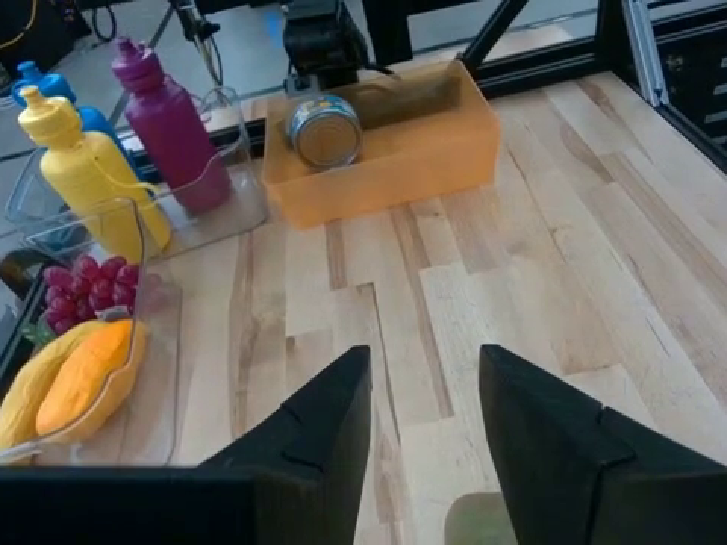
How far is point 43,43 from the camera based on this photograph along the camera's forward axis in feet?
13.37

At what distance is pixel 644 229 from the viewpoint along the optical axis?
1.451 ft

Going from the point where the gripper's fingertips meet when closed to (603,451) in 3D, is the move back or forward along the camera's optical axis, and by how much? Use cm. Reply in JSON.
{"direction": "back", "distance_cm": 4.9}

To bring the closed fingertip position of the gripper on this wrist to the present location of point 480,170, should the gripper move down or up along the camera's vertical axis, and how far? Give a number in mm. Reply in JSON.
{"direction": "up", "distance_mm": 130}

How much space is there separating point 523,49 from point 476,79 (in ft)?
0.35

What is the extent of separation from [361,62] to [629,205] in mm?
361

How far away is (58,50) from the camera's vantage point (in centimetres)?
422.4

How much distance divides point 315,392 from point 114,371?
1.291 ft

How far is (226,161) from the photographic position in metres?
0.68

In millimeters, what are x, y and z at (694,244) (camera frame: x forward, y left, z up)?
(417, -291, 25)

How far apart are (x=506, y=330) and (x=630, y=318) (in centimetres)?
9.8

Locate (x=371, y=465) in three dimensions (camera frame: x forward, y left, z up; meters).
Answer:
(0.350, -0.006, -0.138)

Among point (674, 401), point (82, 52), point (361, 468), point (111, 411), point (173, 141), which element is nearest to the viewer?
point (361, 468)

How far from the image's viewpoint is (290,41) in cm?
57.9

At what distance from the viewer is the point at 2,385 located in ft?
1.55

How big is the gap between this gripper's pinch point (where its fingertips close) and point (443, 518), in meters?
0.25

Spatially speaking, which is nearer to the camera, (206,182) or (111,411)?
(111,411)

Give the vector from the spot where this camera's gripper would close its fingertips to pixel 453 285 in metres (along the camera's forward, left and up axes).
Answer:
(0.339, -0.068, 0.008)

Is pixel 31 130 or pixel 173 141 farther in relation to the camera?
pixel 173 141

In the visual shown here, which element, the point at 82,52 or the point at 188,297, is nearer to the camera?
the point at 188,297

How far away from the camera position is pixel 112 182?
0.49 meters

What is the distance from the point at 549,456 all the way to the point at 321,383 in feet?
0.12

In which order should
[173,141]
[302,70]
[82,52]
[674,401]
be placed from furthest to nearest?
[82,52] → [302,70] → [173,141] → [674,401]

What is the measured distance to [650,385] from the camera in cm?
34.2

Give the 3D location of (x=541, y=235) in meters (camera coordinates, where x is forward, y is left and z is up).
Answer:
(0.466, -0.171, 0.036)

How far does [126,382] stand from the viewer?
42.7 centimetres

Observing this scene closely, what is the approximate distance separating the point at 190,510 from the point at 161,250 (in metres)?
0.56
